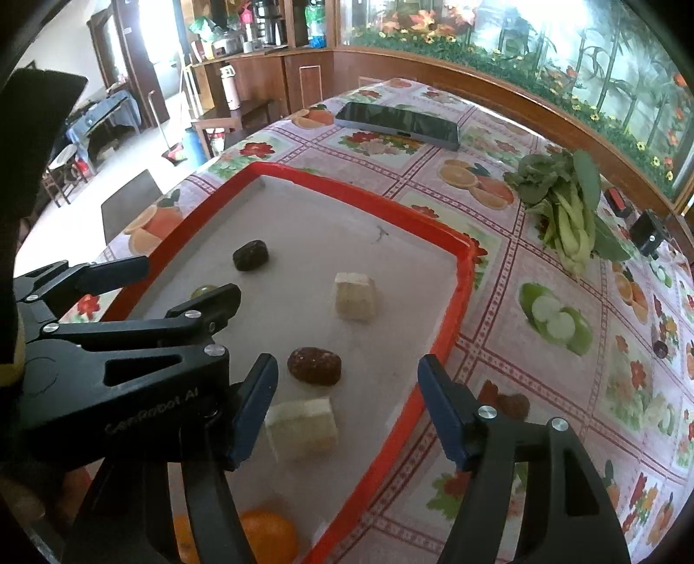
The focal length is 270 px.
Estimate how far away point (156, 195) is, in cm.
68.1
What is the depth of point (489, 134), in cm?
31.1
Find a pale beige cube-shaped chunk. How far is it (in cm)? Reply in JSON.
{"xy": [355, 290], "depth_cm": 15.0}
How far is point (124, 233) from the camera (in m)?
0.203
